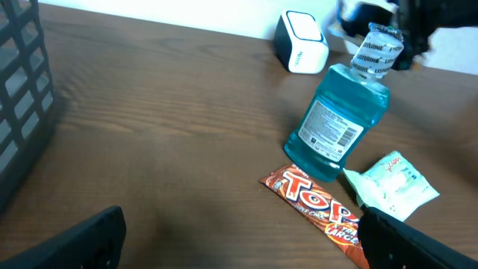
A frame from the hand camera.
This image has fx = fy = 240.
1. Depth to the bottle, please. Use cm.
Roughly 24.1 cm.
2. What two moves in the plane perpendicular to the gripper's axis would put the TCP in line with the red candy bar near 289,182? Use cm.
5.5 cm to the right, 9.6 cm down.
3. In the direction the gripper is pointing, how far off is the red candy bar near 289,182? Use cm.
Roughly 15.1 cm.
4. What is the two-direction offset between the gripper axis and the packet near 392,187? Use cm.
18.3 cm to the right, 11.2 cm down.
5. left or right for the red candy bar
Right.
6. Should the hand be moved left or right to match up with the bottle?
Right.
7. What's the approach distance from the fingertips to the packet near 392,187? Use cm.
Roughly 16.1 cm.
